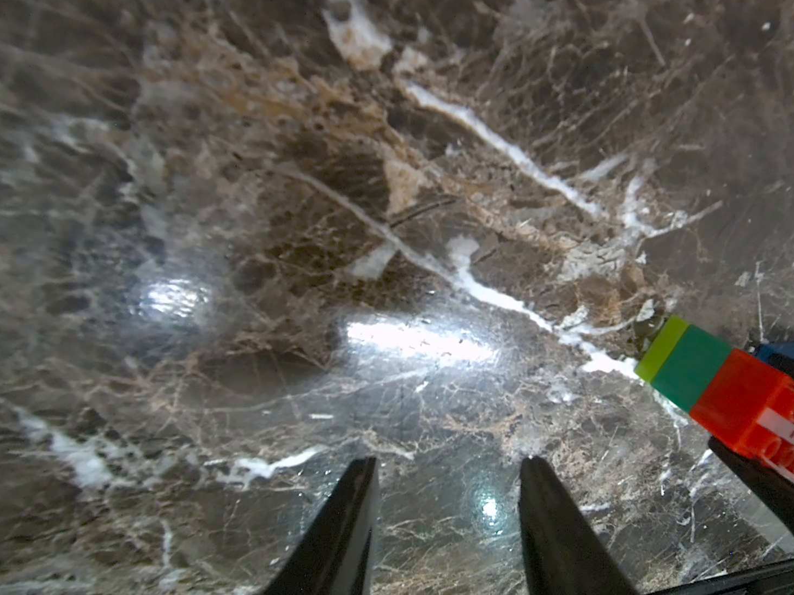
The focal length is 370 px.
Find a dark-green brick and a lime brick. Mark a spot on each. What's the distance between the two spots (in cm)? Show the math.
Dark-green brick: at (690, 371), depth ≈ 15.7 cm
Lime brick: at (661, 351), depth ≈ 16.8 cm
Gap in the image plane ≈ 0.8 cm
Depth gap = 16.8 - 15.7 = 1.1 cm
Straight-line distance = √(gap in the image plane² + depth gap²) = √(0.8² + 1.1²) = 1.4 cm
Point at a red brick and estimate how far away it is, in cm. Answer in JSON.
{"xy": [744, 400], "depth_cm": 13.8}
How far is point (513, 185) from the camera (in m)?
0.12
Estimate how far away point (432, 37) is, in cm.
9.6
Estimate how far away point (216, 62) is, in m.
0.08
